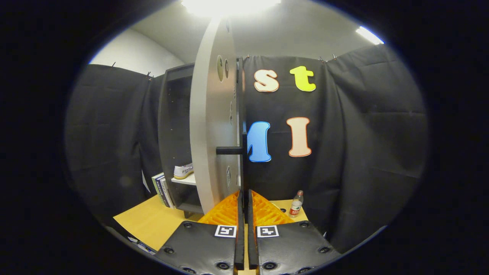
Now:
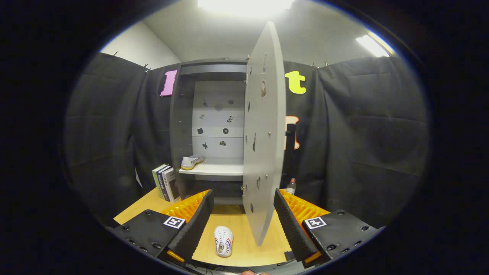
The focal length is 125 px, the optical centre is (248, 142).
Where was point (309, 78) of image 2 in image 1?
[318, 73]
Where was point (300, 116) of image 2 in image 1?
[311, 117]
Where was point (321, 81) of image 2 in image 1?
[332, 75]
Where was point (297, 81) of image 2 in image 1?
[305, 77]
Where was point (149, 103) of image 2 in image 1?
[153, 110]
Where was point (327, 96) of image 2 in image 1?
[340, 92]
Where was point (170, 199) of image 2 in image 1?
[169, 205]
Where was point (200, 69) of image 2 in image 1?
[184, 74]
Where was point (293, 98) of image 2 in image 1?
[302, 96]
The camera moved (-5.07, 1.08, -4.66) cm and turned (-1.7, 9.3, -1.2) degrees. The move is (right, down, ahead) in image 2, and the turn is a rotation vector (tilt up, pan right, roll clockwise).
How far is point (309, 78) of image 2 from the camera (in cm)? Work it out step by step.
Match in image 1: (318, 73)
Lens distortion: too large to triangulate
Depth by eye ~ 41.0 cm
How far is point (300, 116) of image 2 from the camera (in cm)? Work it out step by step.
Match in image 1: (311, 117)
Lens distortion: too large to triangulate
Depth by eye ~ 43.1 cm
